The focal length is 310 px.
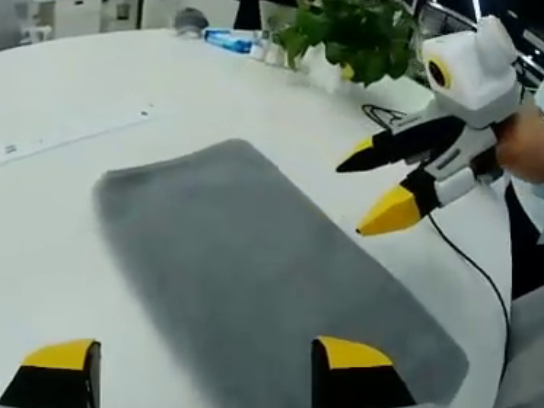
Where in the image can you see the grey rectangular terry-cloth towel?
(269, 271)

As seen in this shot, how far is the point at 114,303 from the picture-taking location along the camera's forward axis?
19.7 cm

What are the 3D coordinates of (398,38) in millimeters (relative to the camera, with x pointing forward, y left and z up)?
(636, -325, 397)

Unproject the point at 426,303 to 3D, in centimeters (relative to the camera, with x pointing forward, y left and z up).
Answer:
(29.4, -17.1, -10.6)

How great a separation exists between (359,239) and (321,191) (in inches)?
3.22

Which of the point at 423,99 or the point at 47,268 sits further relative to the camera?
the point at 423,99

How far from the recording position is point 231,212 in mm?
306

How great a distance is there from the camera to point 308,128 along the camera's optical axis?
0.526m

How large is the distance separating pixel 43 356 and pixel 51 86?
1.761 feet

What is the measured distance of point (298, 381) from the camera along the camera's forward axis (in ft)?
0.636

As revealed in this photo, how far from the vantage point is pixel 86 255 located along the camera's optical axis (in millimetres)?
217

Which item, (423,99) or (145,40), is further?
(423,99)

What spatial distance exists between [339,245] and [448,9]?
6.193m

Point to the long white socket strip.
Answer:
(64,134)

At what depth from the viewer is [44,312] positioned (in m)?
0.167

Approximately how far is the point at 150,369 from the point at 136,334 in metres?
0.028

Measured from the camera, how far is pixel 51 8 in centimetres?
158.2

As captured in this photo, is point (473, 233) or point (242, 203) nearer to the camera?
point (242, 203)

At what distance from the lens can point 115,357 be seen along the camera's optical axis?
0.549 feet
